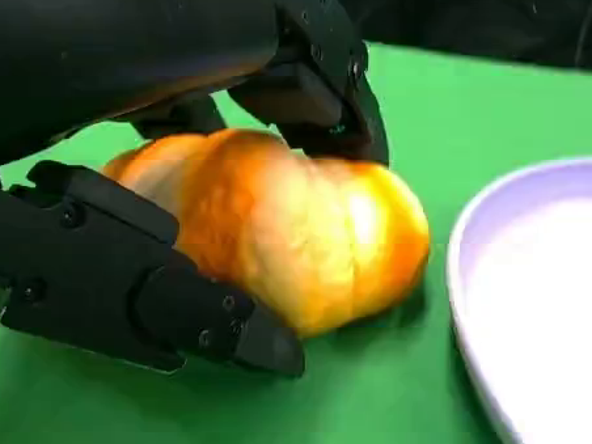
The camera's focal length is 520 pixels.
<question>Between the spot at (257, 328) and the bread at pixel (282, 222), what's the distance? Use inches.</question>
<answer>It's about 1in.</answer>
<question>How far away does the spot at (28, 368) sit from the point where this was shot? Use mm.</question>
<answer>About 140mm.</answer>
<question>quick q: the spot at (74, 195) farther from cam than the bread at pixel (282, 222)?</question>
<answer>no</answer>
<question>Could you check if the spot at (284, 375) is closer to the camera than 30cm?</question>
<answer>yes</answer>
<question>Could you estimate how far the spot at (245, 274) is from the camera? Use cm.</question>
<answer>It's 12cm away.</answer>
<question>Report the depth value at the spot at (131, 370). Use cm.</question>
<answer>14cm, roughly.</answer>
